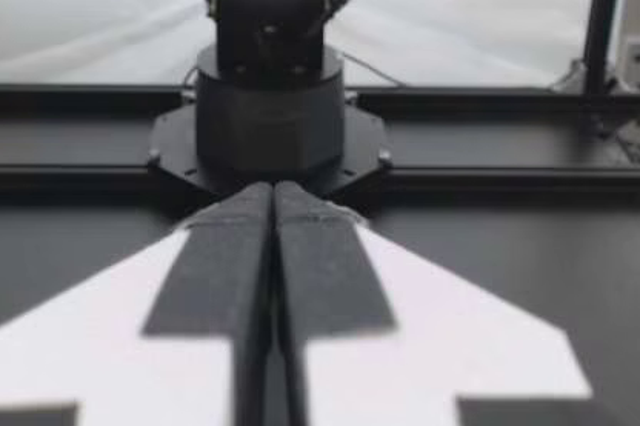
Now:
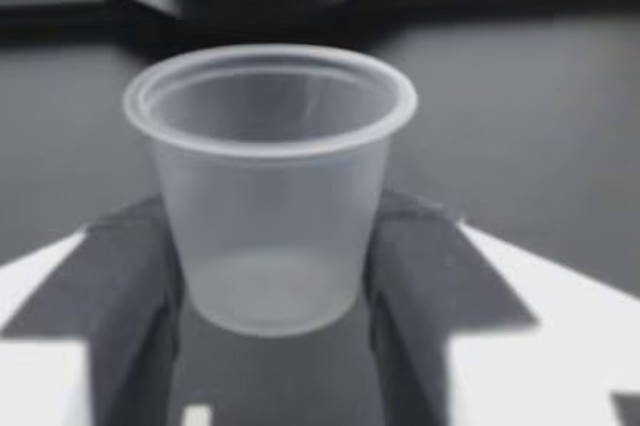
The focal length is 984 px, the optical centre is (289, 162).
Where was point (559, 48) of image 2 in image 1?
[507, 236]
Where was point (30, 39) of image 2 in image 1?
[85, 201]
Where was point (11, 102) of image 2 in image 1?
[79, 257]
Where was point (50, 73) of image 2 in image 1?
[106, 233]
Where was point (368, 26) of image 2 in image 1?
[359, 208]
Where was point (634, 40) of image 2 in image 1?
[564, 233]
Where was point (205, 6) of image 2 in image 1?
[232, 186]
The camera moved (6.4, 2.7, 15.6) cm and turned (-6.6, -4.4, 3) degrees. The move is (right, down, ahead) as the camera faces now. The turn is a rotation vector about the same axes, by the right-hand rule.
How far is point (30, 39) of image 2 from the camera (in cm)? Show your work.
In image 1: (85, 201)
Lens distortion: small
With the camera's turn undone = (85, 201) rotated by (6.6, 4.4, -3) degrees = (162, 96)
Shift in x = 162 - 30 = 132 px
Pixels from centre = 162 - 289 = -127 px
Depth = (focal length * move right - pixels from centre * move ahead) / shift = (984 * 6.4 - (-127) * 15.6) / 132 = (6297.6 - (-1981.2)) / 132 = 8278.8 / 132 = 62.7 cm
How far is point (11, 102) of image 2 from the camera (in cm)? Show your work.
In image 1: (79, 257)
Lens distortion: small
With the camera's turn undone = (79, 257) rotated by (6.6, 4.4, -3) degrees = (160, 152)
Shift in x = 160 - 11 = 149 px
Pixels from centre = 160 - 289 = -129 px
Depth = (focal length * move right - pixels from centre * move ahead) / shift = (984 * 6.4 - (-129) * 15.6) / 149 = (6297.6 - (-2012.4)) / 149 = 8310 / 149 = 55.8 cm
